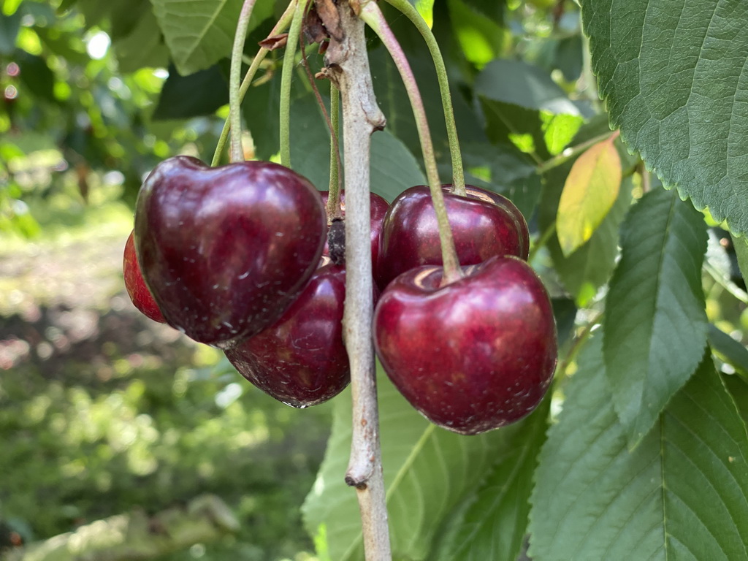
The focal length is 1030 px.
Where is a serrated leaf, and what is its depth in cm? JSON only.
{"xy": [654, 308], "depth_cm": 21.1}
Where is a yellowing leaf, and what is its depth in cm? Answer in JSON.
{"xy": [587, 195], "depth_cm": 21.7}
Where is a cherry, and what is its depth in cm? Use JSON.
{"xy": [226, 245], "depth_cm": 13.9}
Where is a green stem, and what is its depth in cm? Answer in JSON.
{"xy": [333, 138], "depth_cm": 15.7}
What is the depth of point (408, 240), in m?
0.153
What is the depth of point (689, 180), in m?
0.160
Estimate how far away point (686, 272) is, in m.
0.217
